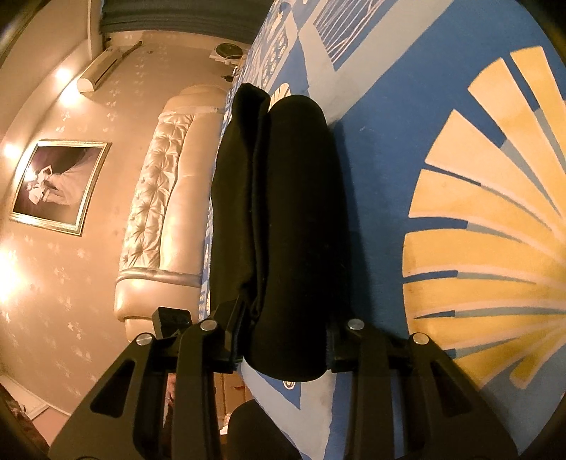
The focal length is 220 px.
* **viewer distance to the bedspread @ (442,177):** 2.5 inches
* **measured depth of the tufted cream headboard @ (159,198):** 47.5 inches
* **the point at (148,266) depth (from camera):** 41.0 inches
